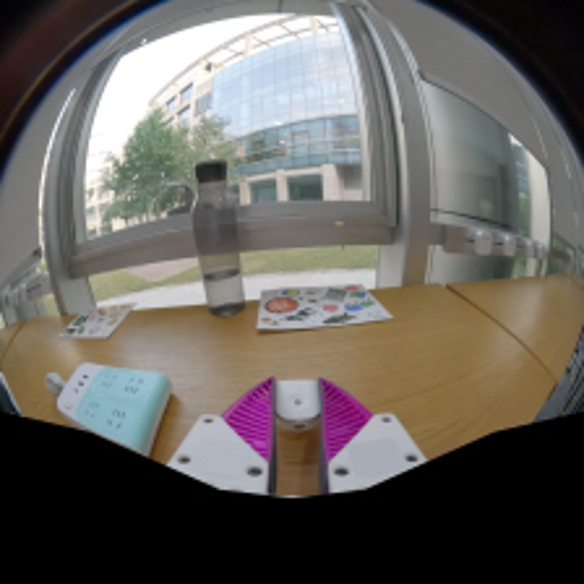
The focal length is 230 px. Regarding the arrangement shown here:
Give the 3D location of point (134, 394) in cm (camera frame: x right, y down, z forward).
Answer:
(-15.5, 10.2, 16.4)

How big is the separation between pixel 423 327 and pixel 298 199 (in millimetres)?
375

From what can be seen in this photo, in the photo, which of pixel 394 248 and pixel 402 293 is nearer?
pixel 402 293

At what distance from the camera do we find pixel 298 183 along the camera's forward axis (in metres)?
0.481

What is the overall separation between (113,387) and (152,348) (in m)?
0.125

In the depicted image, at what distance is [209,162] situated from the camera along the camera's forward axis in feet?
0.946

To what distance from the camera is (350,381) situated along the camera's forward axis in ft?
0.743

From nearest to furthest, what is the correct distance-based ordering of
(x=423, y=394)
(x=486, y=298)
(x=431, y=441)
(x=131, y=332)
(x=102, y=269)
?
1. (x=431, y=441)
2. (x=423, y=394)
3. (x=131, y=332)
4. (x=486, y=298)
5. (x=102, y=269)

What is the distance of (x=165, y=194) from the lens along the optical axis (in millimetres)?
455

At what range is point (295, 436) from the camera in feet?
0.549

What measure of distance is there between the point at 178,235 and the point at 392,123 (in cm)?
53.0

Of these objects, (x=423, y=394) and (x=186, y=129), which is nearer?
(x=423, y=394)

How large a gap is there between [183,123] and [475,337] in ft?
2.426

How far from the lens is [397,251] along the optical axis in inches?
18.26

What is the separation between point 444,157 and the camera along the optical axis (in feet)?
3.558

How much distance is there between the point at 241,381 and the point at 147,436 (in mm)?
125

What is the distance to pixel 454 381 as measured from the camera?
19.4 cm

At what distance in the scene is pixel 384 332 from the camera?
30.5 centimetres

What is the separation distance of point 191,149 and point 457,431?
67.4cm

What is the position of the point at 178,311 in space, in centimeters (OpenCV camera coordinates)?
(-21.9, 3.9, 40.0)

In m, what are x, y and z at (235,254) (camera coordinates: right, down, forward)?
(-0.091, -0.060, 0.358)

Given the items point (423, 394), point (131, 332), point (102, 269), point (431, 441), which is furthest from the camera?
point (102, 269)

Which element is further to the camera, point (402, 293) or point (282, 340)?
point (402, 293)
